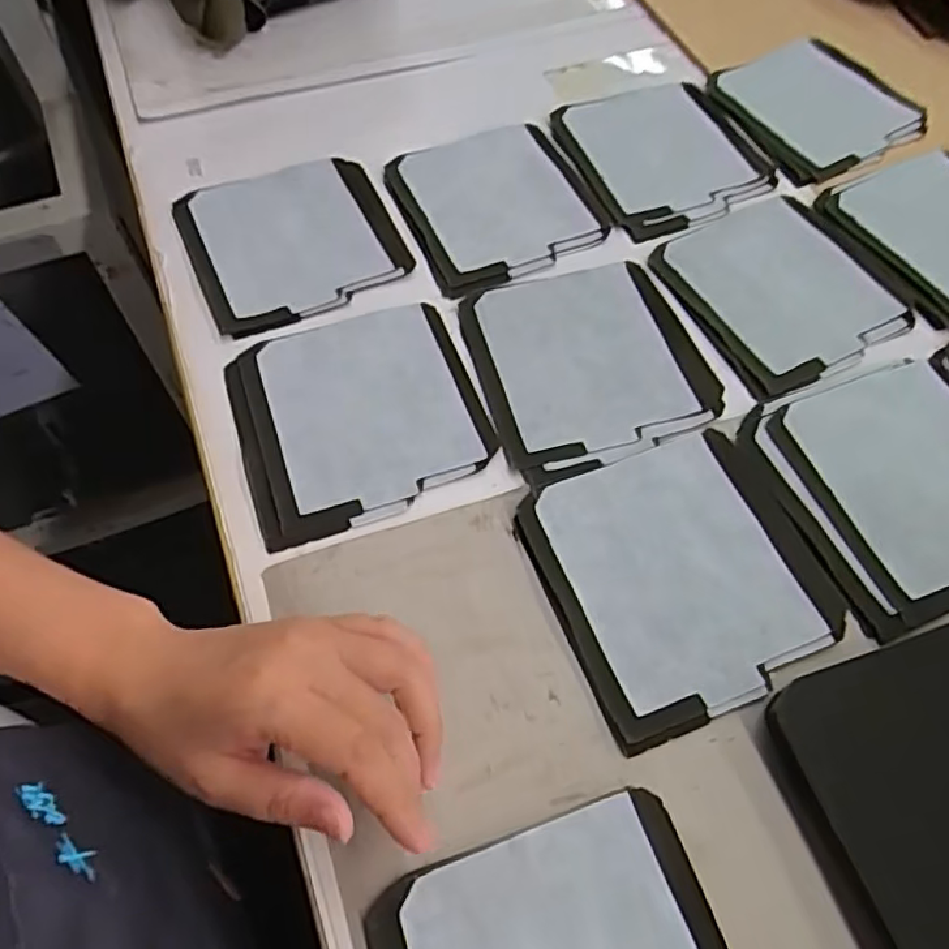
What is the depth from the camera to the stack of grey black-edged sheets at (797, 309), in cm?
47.6
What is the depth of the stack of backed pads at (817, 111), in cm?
56.4
